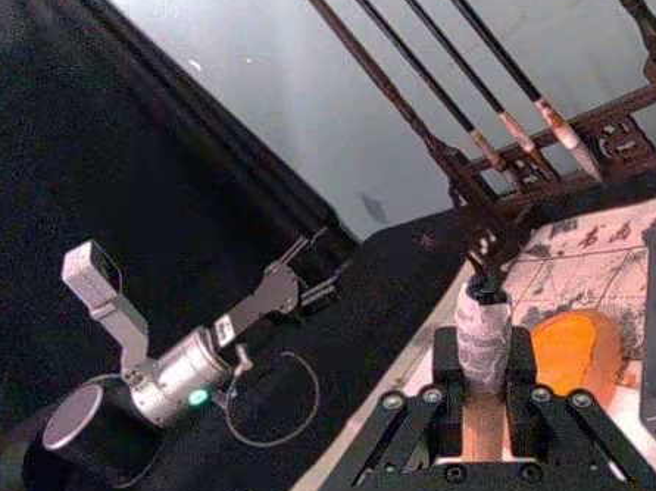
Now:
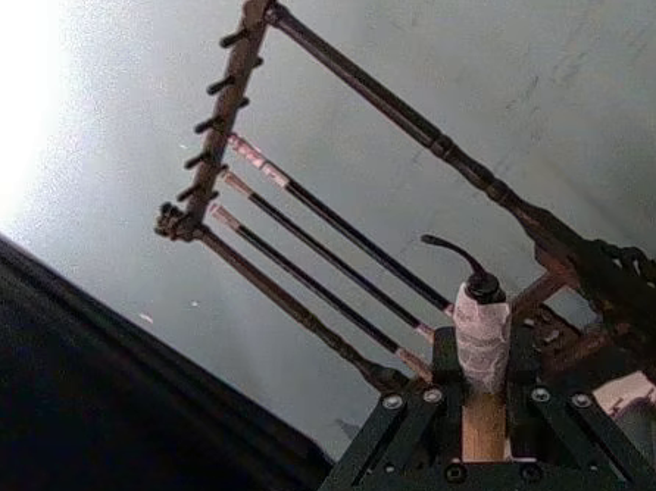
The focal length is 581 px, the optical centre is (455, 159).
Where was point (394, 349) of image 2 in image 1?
[470, 129]
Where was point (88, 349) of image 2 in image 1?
[139, 81]
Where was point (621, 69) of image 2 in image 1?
out of view
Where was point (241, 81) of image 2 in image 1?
out of view
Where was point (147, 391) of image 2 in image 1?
[190, 132]
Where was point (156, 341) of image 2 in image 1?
[201, 89]
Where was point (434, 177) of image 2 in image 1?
out of view
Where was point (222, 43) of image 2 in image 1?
out of view
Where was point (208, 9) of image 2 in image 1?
out of view
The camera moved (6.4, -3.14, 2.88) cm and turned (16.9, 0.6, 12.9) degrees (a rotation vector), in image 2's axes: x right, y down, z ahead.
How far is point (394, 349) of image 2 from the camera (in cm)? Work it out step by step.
Match in image 1: (470, 129)
Lens distortion: small
Without the rotation = (470, 129) rotated by (-16.9, -0.6, -12.9) degrees = (477, 300)
Disparity in x = 477 - 394 = 83 px
Pixels from centre = 477 - 455 = 22 px
Depth = (focal length · move right - pixels from centre · move ahead) / disparity = (581 · 6.4 - 22 · 2.88) / 83 = (3718.4 - 63.36) / 83 = 3655.04 / 83 = 44.0 cm
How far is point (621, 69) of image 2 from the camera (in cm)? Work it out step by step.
Match in image 1: out of view, so can't triangulate
Depth ≈ 37.9 cm
